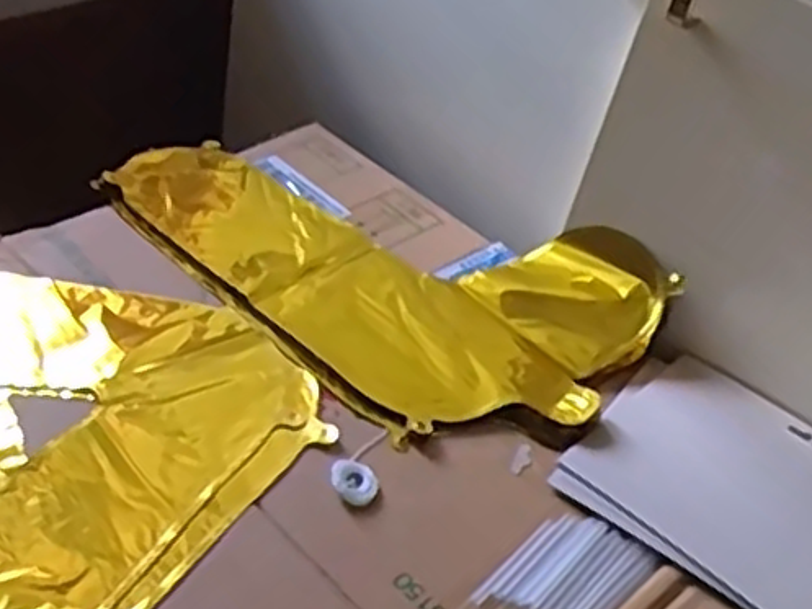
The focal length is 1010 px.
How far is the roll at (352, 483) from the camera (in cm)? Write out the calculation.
Opposite edges: (331, 483), (379, 483)
Real span ≈ 2.9 cm
Span in pixels = 379 − 331 = 48 px
Depth = focal length × real span / span in pixels = 1010 × 2.9 / 48 = 61.0 cm
